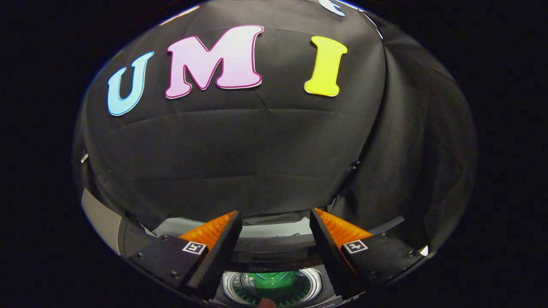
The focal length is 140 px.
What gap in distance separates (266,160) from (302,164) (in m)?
0.173

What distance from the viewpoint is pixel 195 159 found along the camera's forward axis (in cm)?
53.0

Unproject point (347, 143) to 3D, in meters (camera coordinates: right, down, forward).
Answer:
(0.350, -0.092, 0.628)

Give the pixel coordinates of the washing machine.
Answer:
(274, 256)

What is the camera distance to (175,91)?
0.348 metres

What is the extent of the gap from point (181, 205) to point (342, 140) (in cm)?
98.3

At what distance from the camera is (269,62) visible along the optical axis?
14.44 inches

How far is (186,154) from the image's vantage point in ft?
1.661

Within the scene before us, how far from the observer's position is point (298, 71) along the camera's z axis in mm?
402

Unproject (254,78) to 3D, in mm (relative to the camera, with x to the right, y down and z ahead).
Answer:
(-78, -315, 398)

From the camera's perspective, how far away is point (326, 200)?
2.852ft

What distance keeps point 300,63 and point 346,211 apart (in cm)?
97.5

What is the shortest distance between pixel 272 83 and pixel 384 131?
57.6 cm

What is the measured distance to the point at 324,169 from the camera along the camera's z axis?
2.280 ft

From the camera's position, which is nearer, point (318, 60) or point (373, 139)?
point (318, 60)

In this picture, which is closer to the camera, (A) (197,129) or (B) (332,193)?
(A) (197,129)

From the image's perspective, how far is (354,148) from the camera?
2.145ft

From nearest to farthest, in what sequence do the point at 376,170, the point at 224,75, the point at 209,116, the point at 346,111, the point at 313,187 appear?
the point at 224,75 < the point at 209,116 < the point at 346,111 < the point at 376,170 < the point at 313,187
